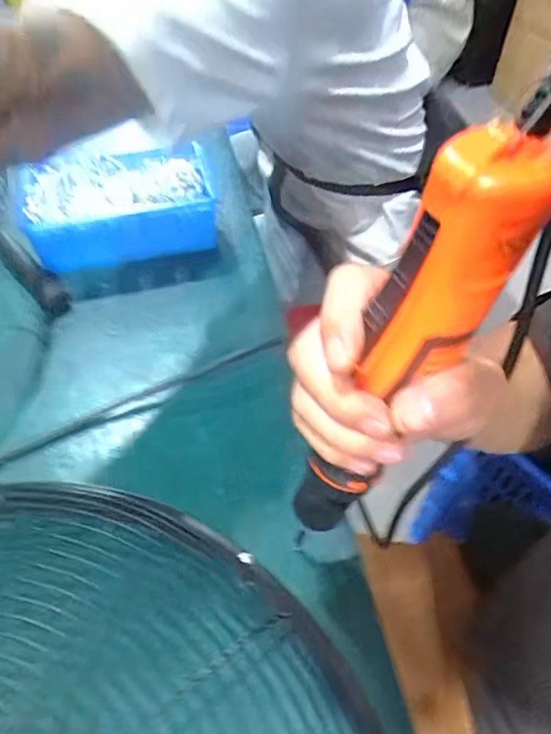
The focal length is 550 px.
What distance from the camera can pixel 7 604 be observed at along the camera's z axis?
33.2 cm

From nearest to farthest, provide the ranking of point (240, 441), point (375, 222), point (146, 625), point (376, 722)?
point (376, 722) → point (146, 625) → point (240, 441) → point (375, 222)

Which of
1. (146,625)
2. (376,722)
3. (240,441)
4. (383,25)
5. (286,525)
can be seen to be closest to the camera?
(376,722)

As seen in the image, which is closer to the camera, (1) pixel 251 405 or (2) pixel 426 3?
(1) pixel 251 405

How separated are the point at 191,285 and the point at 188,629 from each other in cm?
33.4

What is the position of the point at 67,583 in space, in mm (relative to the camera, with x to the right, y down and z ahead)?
(-131, 137, 342)

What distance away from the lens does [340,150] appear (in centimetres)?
70.1

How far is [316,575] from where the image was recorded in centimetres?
35.1

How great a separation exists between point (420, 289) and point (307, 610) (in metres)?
0.228

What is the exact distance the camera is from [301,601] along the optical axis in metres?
0.342

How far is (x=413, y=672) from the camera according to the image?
0.480m

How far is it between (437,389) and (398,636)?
37.5cm

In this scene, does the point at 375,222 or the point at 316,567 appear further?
the point at 375,222

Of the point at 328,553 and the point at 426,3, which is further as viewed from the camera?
the point at 426,3

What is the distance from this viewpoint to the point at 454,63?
2285 mm

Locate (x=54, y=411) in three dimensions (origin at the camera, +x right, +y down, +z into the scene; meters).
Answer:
(-0.181, 0.037, 0.447)

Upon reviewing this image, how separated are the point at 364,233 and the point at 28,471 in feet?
2.028

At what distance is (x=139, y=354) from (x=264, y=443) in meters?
0.151

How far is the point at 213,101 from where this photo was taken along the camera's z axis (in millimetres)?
455

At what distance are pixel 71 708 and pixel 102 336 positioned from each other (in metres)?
0.302

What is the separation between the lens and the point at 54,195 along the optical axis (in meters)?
0.574

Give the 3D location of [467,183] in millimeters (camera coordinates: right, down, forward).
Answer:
(62, -59, 179)

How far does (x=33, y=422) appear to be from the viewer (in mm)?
441
